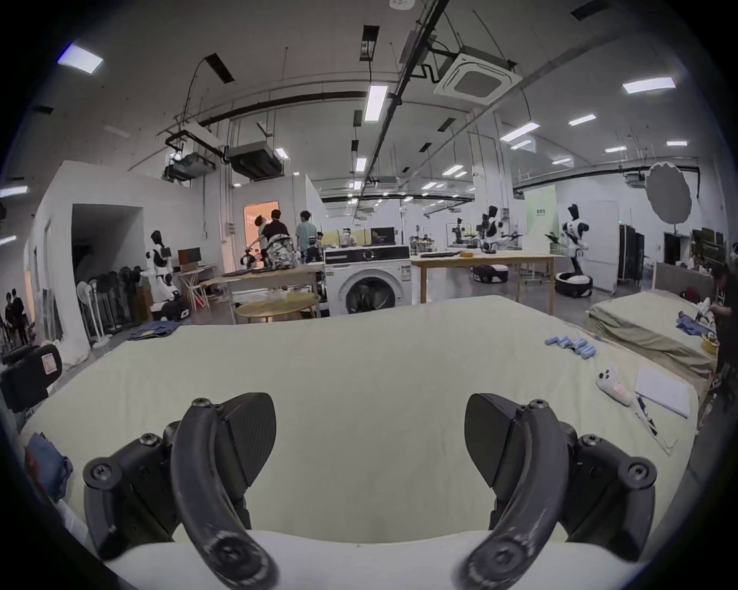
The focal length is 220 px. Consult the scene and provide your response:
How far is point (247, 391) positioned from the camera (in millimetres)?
443

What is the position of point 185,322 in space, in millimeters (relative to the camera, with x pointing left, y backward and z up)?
(2919, -2652, -435)

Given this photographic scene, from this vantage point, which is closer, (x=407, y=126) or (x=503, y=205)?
(x=503, y=205)

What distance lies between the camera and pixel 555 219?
3.264 metres

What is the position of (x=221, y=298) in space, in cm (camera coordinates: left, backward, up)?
(326.1, -412.4, -7.9)

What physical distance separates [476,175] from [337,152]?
5.503m

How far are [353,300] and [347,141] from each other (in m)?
8.438

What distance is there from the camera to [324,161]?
7.793 meters

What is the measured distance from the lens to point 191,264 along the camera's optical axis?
3958 millimetres

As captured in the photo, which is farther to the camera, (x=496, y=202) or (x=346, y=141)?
(x=346, y=141)

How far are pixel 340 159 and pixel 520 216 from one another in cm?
708.0

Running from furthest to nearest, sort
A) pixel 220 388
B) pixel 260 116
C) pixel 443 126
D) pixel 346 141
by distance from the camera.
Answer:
1. pixel 346 141
2. pixel 443 126
3. pixel 260 116
4. pixel 220 388

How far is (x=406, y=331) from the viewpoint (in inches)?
29.52

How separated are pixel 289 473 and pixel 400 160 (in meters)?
10.108

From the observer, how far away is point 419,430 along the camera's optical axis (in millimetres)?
330

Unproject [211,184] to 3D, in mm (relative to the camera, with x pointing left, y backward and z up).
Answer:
(4337, -4513, 3055)

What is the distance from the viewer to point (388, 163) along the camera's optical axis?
822.2cm

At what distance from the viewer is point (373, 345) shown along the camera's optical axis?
664mm

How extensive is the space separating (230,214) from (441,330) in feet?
22.071

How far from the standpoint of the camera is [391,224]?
7922mm

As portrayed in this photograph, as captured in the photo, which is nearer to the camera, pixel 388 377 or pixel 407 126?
pixel 388 377

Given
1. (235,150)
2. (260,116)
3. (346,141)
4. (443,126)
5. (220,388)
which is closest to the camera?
(220,388)

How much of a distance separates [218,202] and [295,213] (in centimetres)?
227.8
